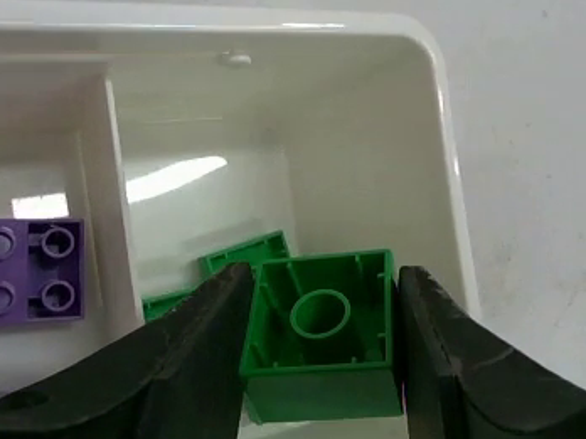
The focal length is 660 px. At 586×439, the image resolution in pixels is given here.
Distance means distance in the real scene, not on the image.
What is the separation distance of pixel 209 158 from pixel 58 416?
7.32 inches

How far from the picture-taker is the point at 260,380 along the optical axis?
13.0cm

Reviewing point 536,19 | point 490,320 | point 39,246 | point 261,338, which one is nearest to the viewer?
point 261,338

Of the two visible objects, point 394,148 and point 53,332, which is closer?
point 394,148

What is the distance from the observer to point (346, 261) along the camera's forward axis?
147mm

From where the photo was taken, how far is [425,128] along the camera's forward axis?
0.190m

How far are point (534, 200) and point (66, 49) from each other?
0.238 metres

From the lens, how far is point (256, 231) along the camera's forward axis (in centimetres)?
25.6

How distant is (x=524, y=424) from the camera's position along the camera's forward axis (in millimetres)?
60

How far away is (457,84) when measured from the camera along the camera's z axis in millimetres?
304

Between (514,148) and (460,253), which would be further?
(514,148)

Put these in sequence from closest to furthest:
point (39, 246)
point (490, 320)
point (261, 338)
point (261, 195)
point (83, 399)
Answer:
point (83, 399) < point (261, 338) < point (39, 246) < point (261, 195) < point (490, 320)

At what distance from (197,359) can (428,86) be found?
119mm

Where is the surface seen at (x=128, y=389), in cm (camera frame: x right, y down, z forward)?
(-2.0, 2.0, 8.2)

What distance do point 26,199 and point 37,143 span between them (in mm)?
19

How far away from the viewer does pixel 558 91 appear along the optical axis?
0.331 meters

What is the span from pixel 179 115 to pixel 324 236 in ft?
0.222

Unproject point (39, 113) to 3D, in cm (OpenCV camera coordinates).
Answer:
(-7.5, -3.2, 20.4)

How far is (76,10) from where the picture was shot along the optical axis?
149mm

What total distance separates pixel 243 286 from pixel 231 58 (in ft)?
0.234

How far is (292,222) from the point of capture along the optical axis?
0.857ft

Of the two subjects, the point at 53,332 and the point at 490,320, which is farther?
the point at 490,320

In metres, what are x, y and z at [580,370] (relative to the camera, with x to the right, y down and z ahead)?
(0.146, 0.077, 0.322)
